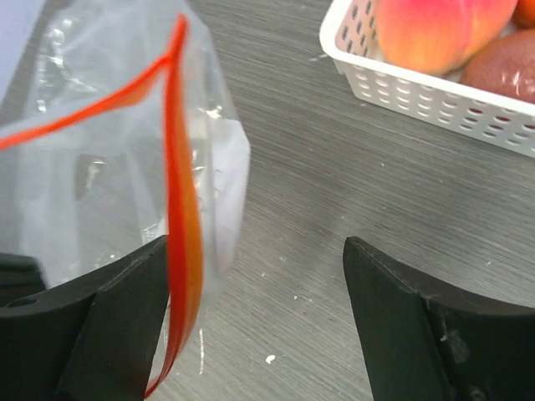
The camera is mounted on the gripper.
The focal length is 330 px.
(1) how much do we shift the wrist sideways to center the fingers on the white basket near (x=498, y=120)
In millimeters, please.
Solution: 142 to the right
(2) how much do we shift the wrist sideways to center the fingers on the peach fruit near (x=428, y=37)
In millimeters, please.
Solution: 104 to the right
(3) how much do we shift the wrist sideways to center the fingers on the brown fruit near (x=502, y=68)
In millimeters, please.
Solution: 143 to the right
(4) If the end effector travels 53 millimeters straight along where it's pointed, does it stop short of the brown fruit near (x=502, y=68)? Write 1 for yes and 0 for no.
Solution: 1
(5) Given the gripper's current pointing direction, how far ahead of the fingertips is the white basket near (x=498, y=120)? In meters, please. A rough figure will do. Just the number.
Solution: 0.08
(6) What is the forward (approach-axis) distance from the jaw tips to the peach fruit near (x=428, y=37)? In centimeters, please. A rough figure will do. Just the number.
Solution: 13
